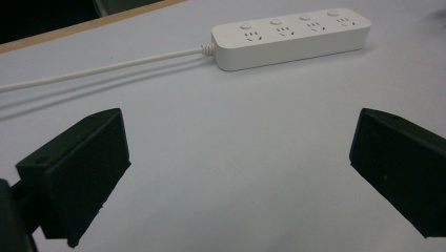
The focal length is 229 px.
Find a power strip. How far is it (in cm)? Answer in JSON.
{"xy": [289, 36], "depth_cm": 27.8}
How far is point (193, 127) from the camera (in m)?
0.223
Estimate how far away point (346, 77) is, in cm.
26.7
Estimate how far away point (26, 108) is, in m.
0.256
